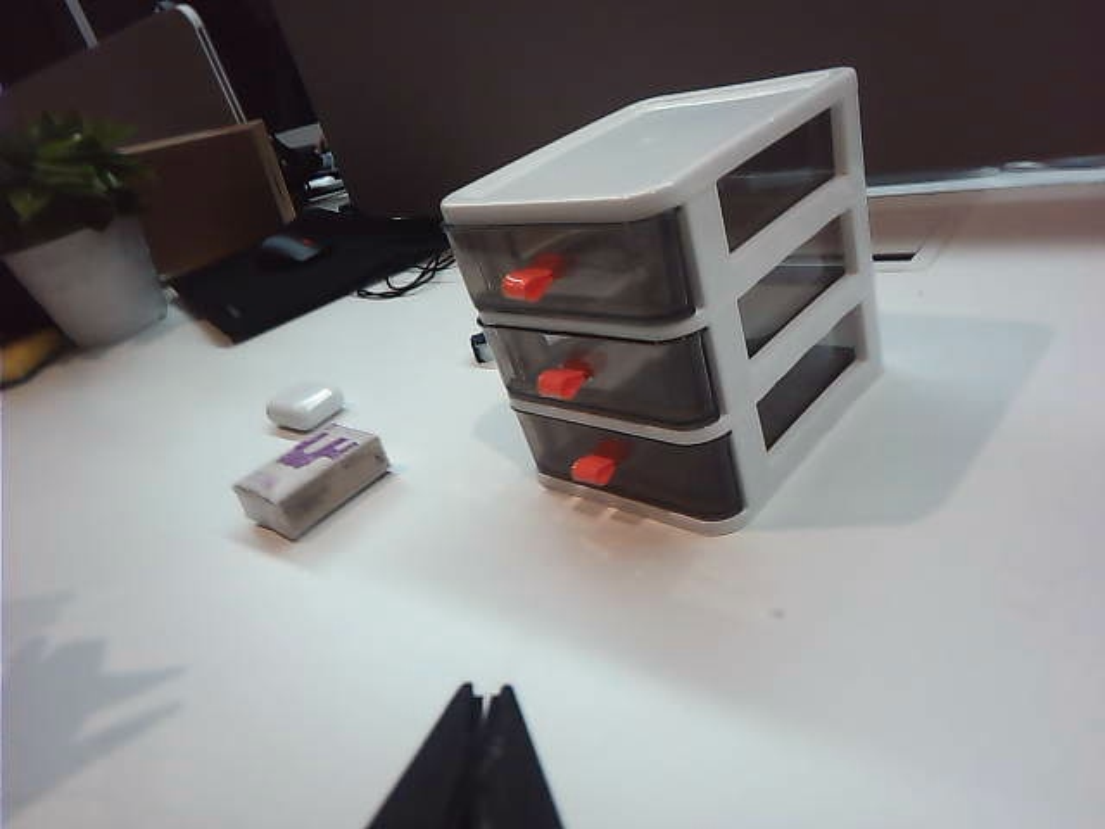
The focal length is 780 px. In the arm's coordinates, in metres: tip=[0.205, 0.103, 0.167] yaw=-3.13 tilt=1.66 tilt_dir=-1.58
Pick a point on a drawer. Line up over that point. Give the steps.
Drawer: pixel (674, 294)
Where the gripper would land: below the picture
Error right in the picture ≈ 0.041 m
Error up in the picture ≈ 0.212 m
Picture right, in the arm's axes = (cos(yaw), sin(yaw)) = (cos(-3.13), sin(-3.13)) = (-1.000, -0.012)
Picture up, in the arm's axes = (-sin(yaw), cos(yaw)) = (0.012, -1.000)
Move = error right × picture right + error up × picture up = 0.041 × (-1.000, -0.012) + 0.212 × (0.012, -1.000) = (-0.038, -0.212) m
Goal = tip + move = (0.205, 0.103) + (-0.038, -0.212) = (0.167, -0.109) m
Length of the move = √((-0.038)² + (-0.212)²) = 0.215 m
Lined up before moving (within 0.02 m)? 0.215 ≥ 0.02, so no
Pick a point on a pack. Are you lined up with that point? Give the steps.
Pack: pixel (313, 479)
Where the gripper would land: below the picture
Error right in the picture ≈ -0.169 m
Error up in the picture ≈ 0.304 m
Picture right, in the arm's axes = (cos(yaw), sin(yaw)) = (cos(-3.13), sin(-3.13)) = (-1.000, -0.012)
Picture up, in the arm's axes = (-sin(yaw), cos(yaw)) = (0.012, -1.000)
Move = error right × picture right + error up × picture up = -0.169 × (-1.000, -0.012) + 0.304 × (0.012, -1.000) = (0.173, -0.302) m
Goal = tip + move = (0.205, 0.103) + (0.173, -0.302) = (0.378, -0.199) m
Length of the move = √(0.173² + (-0.302)²) = 0.348 m
Lined up (within 0.02 m)? 0.348 ≥ 0.02, so no
